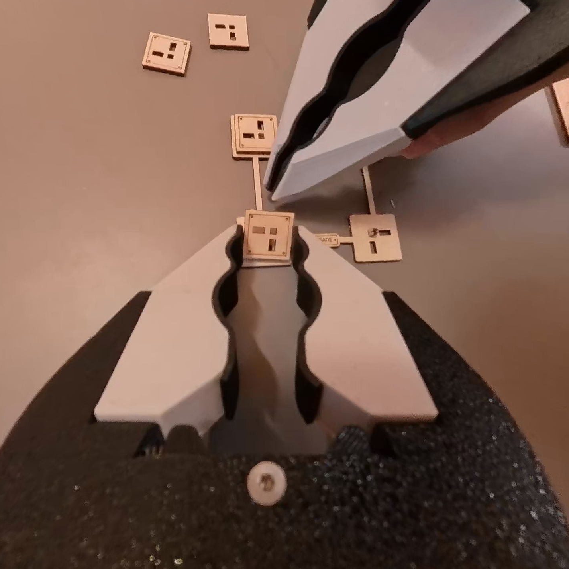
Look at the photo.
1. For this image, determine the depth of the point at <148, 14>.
16.9 cm
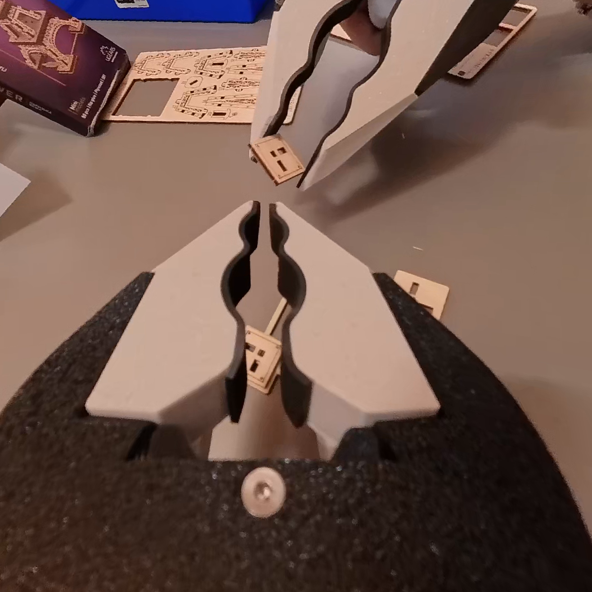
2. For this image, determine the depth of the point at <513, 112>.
22.4 cm
